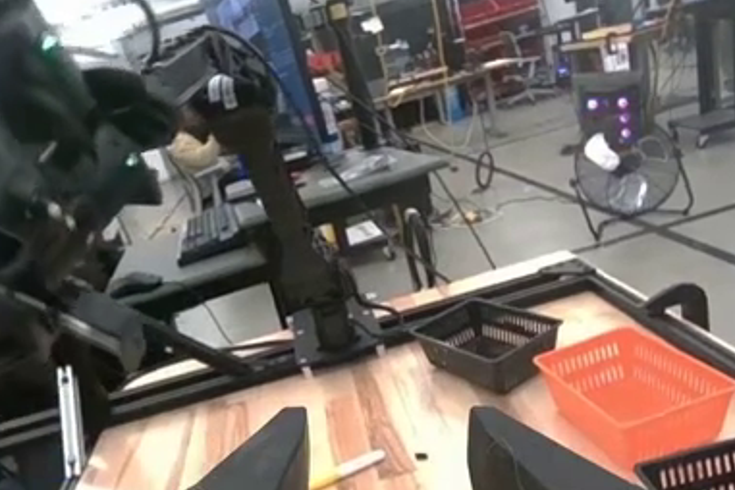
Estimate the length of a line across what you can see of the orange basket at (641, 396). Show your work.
Real size: about 13.3 cm
Edges: (566, 417), (712, 369)
Size in pixels = sqrt((712 - 566)^2 + (417 - 369)^2) = 154 px
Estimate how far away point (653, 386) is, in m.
0.624
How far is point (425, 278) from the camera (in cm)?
184.8
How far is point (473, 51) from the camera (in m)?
4.564
